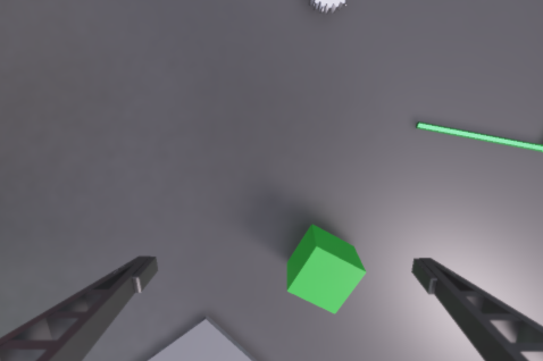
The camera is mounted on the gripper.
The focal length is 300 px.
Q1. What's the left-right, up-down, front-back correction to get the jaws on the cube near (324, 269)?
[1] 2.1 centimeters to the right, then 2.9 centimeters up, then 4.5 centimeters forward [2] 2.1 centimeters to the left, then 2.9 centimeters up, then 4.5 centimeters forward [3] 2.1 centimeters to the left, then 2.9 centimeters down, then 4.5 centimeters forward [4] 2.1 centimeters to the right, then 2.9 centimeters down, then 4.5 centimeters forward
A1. [4] 2.1 centimeters to the right, then 2.9 centimeters down, then 4.5 centimeters forward

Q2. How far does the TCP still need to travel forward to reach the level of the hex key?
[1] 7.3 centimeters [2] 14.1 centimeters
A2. [1] 7.3 centimeters

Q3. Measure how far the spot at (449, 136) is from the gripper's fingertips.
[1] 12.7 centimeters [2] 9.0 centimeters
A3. [1] 12.7 centimeters

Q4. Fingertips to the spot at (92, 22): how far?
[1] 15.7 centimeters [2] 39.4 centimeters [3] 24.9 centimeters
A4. [1] 15.7 centimeters

